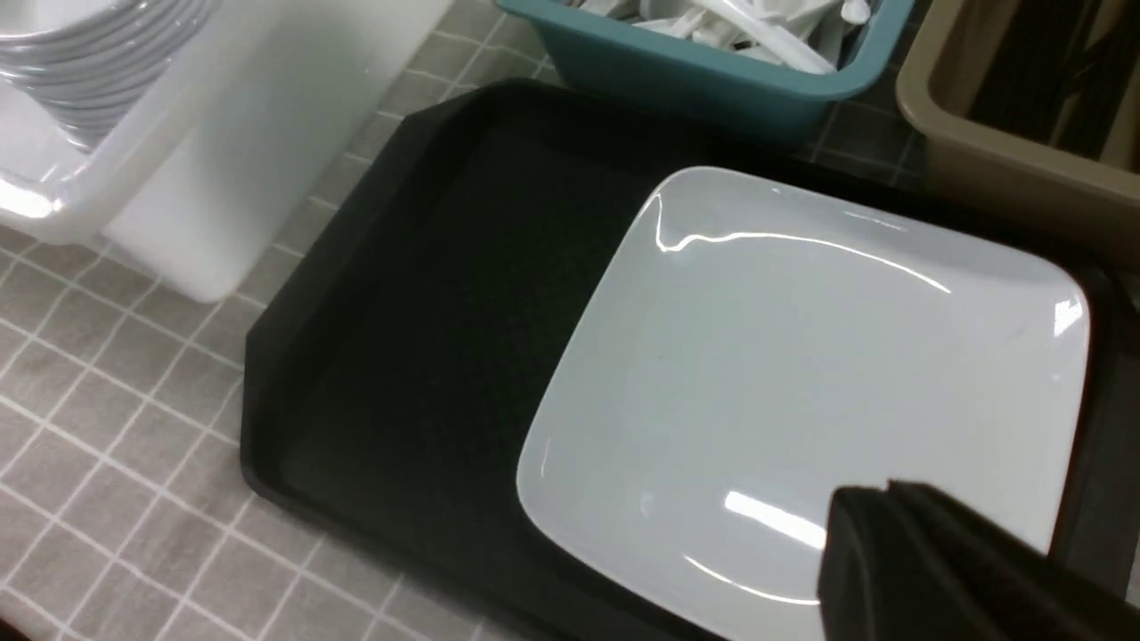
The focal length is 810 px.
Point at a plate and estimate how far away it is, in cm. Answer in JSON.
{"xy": [801, 375], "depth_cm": 42.6}
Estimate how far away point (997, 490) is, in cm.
38.9
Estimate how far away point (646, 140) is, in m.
0.511
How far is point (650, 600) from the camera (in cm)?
37.1
